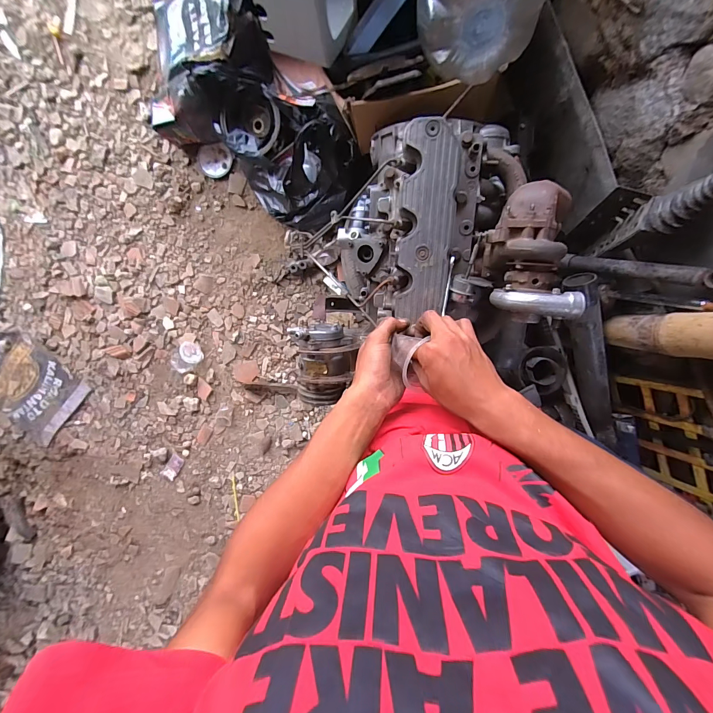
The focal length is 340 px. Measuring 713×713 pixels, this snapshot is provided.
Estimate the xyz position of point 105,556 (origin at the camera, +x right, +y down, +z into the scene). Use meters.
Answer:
(-1.184, 0.941, 1.595)

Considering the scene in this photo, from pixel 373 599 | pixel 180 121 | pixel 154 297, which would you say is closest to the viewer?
pixel 373 599

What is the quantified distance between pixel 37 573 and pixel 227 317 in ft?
5.09

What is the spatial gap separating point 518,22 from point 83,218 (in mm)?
1609

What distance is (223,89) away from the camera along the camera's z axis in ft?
3.44

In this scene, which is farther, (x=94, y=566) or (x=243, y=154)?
(x=94, y=566)

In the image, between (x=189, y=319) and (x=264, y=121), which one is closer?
(x=264, y=121)

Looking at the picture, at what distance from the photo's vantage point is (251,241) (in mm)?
1347

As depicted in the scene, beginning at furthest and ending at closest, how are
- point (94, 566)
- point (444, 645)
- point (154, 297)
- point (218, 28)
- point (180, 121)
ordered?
point (94, 566) > point (154, 297) > point (180, 121) > point (218, 28) > point (444, 645)

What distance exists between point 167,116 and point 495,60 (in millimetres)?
1054

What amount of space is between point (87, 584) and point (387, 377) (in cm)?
208.4

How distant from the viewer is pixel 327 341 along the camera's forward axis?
82.2 centimetres

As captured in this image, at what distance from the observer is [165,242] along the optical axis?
1.37m

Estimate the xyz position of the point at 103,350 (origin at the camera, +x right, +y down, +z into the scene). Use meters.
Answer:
(-1.088, -0.026, 1.455)

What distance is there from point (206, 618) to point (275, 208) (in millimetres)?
1200

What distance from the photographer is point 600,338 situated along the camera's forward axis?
909mm

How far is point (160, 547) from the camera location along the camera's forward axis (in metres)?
1.58

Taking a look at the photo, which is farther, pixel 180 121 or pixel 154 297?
pixel 154 297

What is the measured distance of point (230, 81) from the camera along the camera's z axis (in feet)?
3.43

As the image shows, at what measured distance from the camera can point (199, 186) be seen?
1.33 metres

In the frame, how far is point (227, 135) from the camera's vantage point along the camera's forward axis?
1118mm

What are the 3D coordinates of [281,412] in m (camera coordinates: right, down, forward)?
(-0.315, 0.238, 1.427)

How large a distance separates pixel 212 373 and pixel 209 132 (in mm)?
896
